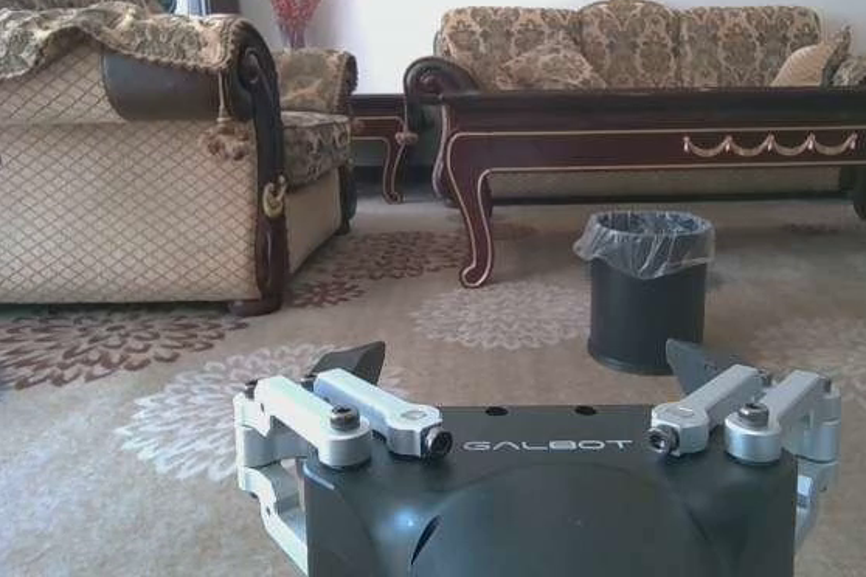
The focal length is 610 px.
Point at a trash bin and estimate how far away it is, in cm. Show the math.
Pixel: (651, 258)
Endpoints: (592, 293), (705, 293)
Apparent span = 705 - 592 = 113 px
Real span ≈ 20.1 cm
Depth = focal length * real span / apparent span = 610 * 20.1 / 113 = 108.5 cm
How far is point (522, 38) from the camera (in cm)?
318.4
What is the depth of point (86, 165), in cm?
130.1
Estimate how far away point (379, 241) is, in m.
2.122
